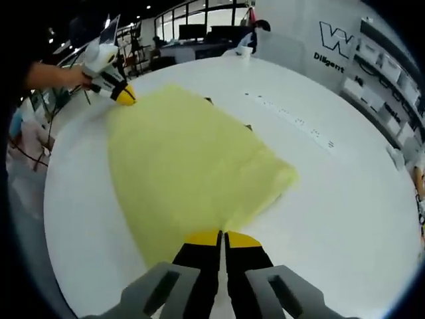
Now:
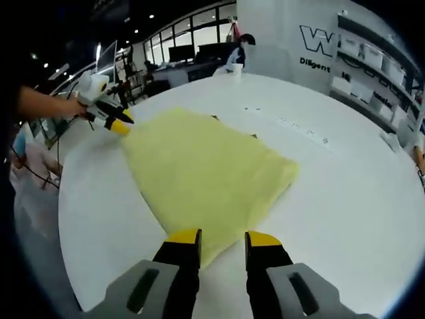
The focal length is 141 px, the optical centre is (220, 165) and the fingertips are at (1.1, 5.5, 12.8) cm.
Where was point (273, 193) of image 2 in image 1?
[264, 198]
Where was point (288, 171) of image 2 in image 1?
[284, 176]
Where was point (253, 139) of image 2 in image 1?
[247, 130]
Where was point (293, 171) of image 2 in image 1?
[289, 176]
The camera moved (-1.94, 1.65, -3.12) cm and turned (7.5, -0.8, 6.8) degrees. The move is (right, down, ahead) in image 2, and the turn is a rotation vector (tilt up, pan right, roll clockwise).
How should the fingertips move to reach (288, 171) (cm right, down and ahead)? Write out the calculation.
In image 1: (284, 176)
Lens distortion: small
Without the rotation = (284, 176) rotated by (-7.5, 0.8, -6.8) degrees = (289, 187)
Parallax in y = 187 - 171 = 16 px
Pixels from centre = 187 - 165 = 22 px
Depth = (focal length * move down - pixels from centre * move ahead) / parallax = (141 * 1.65 - 22 * (-3.12)) / 16 = (232.65 - (-68.64)) / 16 = 301.29 / 16 = 18.8 cm
Right of the camera ≈ 9.9 cm
Down from the camera ≈ 0.8 cm
From the fingertips = (right, down, depth) - fingertips = (9.9, 0.8, 18.8) - (1.1, 5.5, 12.8) = (8.8, -4.7, 6.0) cm
If I closed now, would that point be between the fingertips? no
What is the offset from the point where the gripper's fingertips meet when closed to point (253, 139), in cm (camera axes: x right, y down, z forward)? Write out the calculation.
In image 1: (247, 130)
Lens distortion: small
Without the rotation = (247, 130) rotated by (-7.5, 0.8, -6.8) degrees = (245, 146)
Parallax in x = 245 - 253 = -8 px, too small to triangulate
Depth by eye ≈ 25.8 cm
Right of the camera ≈ 6.3 cm
Down from the camera ≈ -5.1 cm
From the fingertips = (right, down, depth) - fingertips = (6.3, -5.1, 25.8) - (1.1, 5.5, 12.8) = (5.2, -10.6, 13.0) cm
If I closed now, would that point be between the fingertips? no
